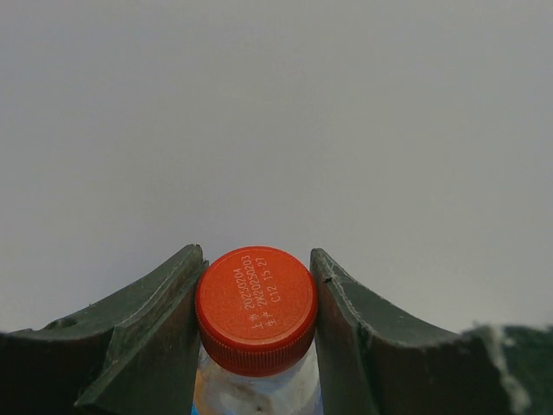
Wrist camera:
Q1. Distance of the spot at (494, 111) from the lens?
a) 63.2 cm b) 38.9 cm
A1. b

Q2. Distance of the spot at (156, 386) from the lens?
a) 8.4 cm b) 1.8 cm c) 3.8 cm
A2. a

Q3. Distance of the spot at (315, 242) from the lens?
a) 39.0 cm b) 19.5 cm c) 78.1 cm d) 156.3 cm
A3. a

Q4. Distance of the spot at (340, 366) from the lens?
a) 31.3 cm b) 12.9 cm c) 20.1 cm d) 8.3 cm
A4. d

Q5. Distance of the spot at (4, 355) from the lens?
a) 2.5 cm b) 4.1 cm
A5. b

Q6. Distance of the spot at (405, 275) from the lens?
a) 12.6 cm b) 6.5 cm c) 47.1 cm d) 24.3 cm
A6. c

